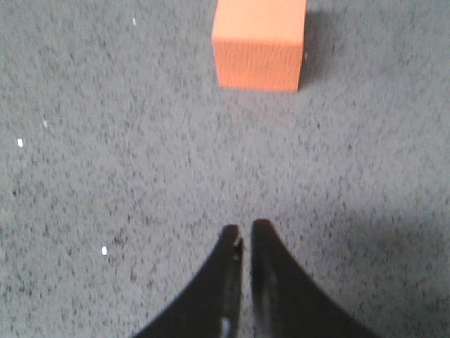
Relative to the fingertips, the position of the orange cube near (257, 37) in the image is higher.
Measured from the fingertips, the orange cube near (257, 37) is 6.7 in away.
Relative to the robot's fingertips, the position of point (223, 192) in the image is higher.
